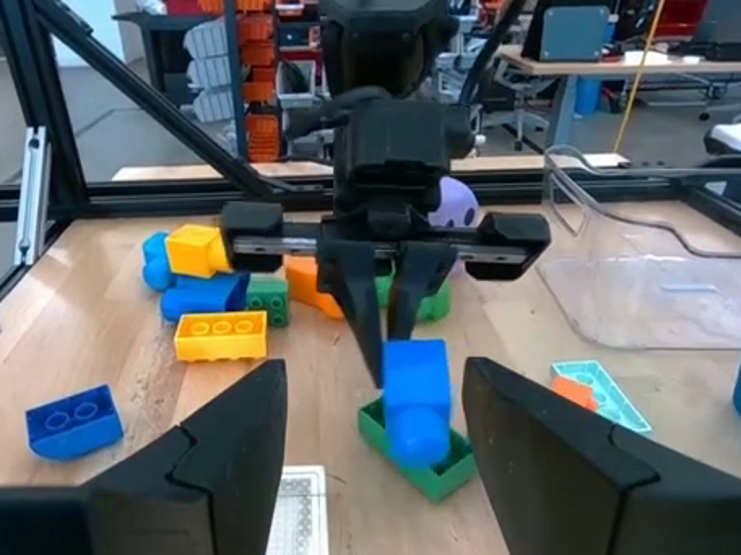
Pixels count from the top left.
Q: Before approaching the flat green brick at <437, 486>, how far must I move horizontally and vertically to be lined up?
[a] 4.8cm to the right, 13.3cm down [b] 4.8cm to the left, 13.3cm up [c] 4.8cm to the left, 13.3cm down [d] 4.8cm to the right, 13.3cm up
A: a
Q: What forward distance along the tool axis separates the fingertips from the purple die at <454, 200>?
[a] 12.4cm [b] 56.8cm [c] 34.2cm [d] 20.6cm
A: c
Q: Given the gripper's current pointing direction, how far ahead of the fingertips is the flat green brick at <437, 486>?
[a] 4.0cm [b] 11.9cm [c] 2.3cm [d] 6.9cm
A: b
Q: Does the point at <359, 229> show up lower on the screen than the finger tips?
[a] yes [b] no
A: b
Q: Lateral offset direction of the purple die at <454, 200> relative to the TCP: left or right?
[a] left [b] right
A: b
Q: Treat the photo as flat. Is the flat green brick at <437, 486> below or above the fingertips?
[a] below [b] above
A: a
